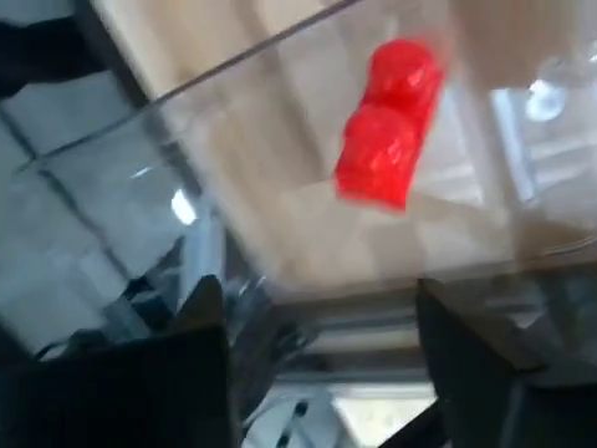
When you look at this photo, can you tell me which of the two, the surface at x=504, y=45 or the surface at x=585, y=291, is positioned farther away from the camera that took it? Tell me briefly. Probably the surface at x=585, y=291.
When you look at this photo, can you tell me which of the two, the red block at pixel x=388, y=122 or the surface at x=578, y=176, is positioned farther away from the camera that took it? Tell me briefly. Probably the surface at x=578, y=176.
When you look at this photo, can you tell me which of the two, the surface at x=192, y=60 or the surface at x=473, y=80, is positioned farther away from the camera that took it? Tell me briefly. Probably the surface at x=192, y=60.
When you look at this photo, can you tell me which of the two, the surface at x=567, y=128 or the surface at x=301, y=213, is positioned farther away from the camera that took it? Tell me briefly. Probably the surface at x=301, y=213.
